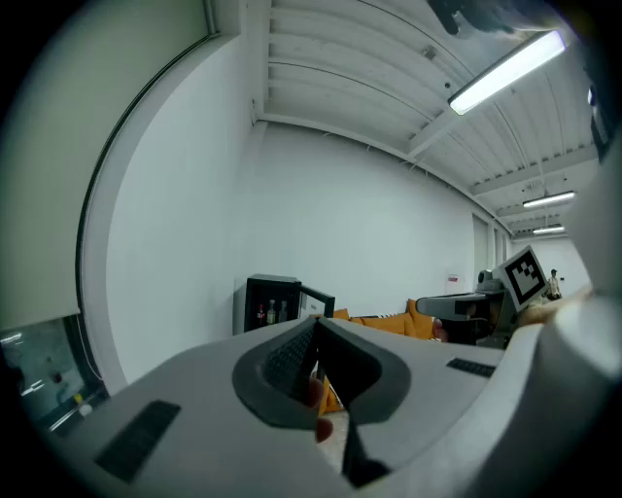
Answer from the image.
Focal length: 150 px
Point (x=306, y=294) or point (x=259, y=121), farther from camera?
Point (x=259, y=121)
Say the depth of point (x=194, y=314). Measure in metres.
0.82 metres
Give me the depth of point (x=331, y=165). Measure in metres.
1.54 metres
